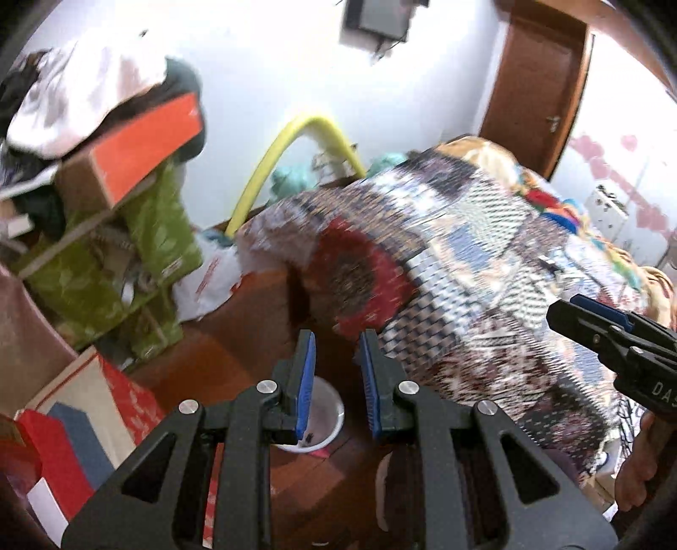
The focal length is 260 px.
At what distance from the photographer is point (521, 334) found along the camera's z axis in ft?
1.192

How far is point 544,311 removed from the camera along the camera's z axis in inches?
16.09

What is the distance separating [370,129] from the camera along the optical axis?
1.366 m

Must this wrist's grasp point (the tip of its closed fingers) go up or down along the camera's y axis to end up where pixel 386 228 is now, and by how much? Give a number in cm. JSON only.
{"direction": "up", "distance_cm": 11.6}

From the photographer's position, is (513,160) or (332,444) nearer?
(332,444)

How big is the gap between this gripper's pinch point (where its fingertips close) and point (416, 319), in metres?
0.302

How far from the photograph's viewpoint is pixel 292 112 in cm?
96.1

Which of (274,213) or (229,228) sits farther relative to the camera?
(229,228)

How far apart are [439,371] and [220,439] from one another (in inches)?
15.69

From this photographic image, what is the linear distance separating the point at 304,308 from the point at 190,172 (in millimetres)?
666

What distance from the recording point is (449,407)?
68 millimetres

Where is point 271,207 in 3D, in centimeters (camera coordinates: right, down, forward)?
(-14.5, -13.8, 52.8)

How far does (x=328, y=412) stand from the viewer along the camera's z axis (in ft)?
1.852

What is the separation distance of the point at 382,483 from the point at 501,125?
10.438 ft

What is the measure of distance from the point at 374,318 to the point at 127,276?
531 mm

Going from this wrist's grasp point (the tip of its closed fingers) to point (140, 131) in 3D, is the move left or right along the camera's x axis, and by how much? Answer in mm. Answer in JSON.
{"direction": "left", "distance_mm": 297}

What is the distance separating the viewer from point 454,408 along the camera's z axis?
67mm

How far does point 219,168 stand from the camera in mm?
897

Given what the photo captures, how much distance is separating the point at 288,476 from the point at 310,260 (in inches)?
22.69

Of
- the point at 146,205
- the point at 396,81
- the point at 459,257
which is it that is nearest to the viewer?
the point at 146,205

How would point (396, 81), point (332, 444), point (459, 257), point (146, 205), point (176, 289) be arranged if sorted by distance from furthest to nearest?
point (396, 81), point (176, 289), point (332, 444), point (459, 257), point (146, 205)

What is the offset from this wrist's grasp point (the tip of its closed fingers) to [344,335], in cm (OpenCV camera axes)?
(1.0, 7.9, 33.1)

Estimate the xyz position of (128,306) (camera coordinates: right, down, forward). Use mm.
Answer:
(-481, 77, 447)

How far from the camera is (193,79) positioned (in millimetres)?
427

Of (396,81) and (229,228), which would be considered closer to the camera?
(229,228)

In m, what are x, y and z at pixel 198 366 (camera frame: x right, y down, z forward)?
(-0.451, 0.298, 0.705)

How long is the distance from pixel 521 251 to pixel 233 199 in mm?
1087
